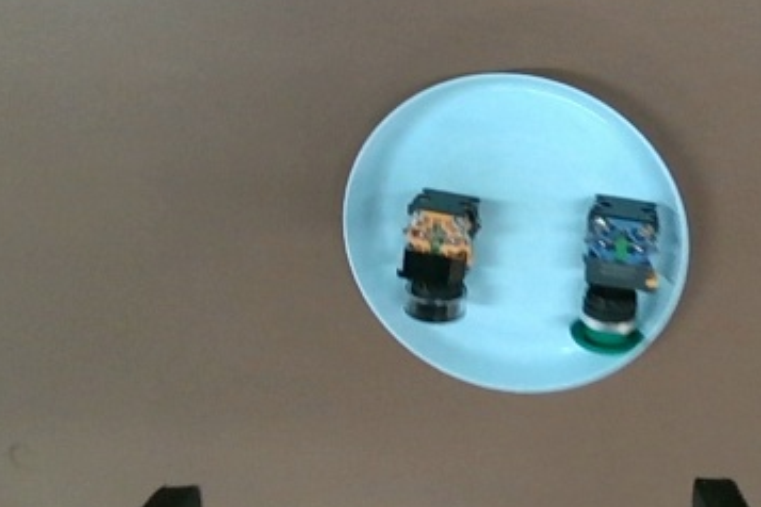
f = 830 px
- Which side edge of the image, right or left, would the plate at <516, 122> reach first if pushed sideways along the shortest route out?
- Right
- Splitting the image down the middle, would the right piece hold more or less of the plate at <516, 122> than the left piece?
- More
